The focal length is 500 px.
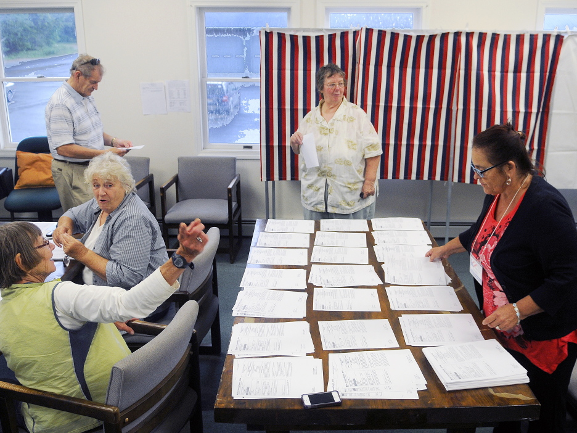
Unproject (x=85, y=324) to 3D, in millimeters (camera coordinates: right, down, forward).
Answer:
(-627, 334, 1542)

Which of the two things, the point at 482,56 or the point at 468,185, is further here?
the point at 468,185

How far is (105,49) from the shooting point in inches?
173

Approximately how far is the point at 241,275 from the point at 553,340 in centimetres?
267

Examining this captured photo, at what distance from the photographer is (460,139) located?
4.08 metres

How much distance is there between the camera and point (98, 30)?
4.37 meters

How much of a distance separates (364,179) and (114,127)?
259 cm

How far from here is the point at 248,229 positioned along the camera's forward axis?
483 cm

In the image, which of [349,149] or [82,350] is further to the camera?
[349,149]

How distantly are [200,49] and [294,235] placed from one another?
104 inches

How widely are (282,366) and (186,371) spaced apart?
48 cm

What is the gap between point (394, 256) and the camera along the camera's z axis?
2253 millimetres

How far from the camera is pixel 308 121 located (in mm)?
3167

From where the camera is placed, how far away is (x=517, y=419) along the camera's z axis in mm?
1337

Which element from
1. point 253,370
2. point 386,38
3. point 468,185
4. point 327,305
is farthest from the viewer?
point 468,185

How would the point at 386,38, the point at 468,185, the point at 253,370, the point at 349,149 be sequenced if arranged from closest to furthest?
1. the point at 253,370
2. the point at 349,149
3. the point at 386,38
4. the point at 468,185

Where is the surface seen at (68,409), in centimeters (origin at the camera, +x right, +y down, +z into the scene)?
(-64, 56, 144)

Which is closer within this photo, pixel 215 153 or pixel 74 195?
pixel 74 195

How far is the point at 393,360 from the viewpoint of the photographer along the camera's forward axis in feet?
4.88

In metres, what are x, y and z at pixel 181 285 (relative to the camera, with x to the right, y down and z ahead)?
(-0.47, 0.30, 2.17)

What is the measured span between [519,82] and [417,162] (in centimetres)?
100

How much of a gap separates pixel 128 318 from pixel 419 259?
1.29 m

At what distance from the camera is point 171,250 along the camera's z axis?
8.44 ft
